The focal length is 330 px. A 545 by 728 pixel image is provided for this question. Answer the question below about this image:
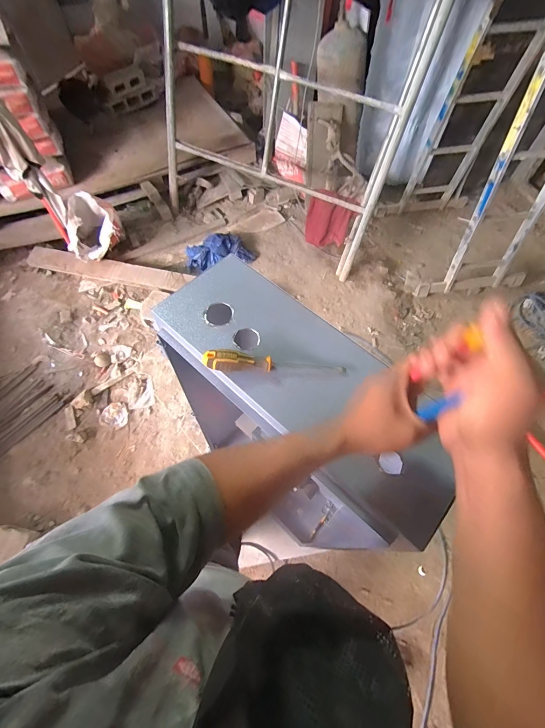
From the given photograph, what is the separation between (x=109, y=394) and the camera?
1.62 metres

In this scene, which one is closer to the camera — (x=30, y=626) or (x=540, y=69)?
(x=30, y=626)

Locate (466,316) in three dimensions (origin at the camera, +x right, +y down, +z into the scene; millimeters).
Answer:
(1105, -269, 1863)

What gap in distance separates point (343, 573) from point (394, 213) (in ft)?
7.60

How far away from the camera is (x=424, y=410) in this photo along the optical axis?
0.35 m

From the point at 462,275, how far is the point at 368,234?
2.211 ft

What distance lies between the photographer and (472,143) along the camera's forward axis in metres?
2.04

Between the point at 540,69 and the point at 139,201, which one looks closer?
the point at 540,69

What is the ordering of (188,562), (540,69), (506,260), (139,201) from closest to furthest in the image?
(188,562) → (540,69) → (506,260) → (139,201)

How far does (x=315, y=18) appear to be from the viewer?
6.147 ft

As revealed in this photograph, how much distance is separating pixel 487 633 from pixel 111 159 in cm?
288.4

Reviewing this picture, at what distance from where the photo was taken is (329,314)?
188.0 centimetres

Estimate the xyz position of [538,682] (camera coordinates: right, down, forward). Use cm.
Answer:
(18.7, 22.4, 23.0)

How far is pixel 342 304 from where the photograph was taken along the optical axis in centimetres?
190.6

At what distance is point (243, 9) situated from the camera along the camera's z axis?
1.71 metres

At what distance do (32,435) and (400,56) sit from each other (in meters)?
2.90

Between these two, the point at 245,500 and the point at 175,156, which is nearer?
the point at 245,500

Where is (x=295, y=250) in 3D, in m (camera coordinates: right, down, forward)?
(0.150, -0.727, 2.094)

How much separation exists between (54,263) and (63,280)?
0.13 meters

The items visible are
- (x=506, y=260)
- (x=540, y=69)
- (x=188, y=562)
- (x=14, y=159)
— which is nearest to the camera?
(x=188, y=562)

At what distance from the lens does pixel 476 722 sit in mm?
242

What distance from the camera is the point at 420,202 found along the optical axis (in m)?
2.38

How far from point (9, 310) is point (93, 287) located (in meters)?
0.47
